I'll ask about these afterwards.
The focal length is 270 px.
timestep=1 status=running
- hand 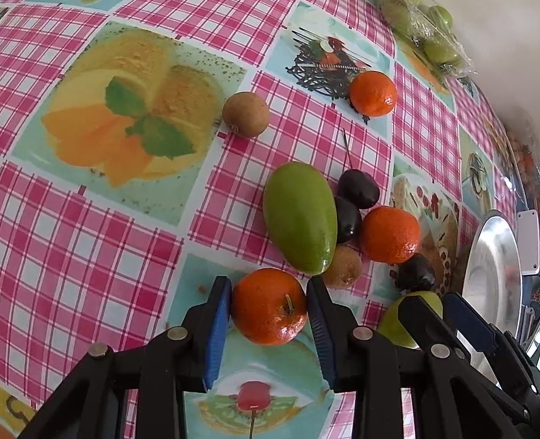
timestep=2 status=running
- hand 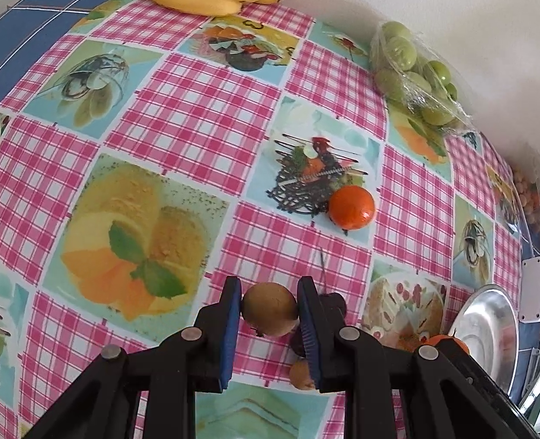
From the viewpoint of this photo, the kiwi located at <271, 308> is 4.2 in away.
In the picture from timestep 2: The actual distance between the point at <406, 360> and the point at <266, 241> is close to 5.6 in.
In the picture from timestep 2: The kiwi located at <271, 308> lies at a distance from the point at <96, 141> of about 7.5 in.
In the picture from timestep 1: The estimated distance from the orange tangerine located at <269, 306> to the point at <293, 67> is 6.6 in.
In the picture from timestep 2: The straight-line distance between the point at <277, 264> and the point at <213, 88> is 6.7 in.
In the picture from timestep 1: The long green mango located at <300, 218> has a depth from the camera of 4.8 in.
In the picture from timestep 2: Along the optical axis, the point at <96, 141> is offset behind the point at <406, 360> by 4.4 in.
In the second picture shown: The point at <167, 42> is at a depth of 8.9 in.
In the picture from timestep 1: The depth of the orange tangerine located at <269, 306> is 4.1 in.
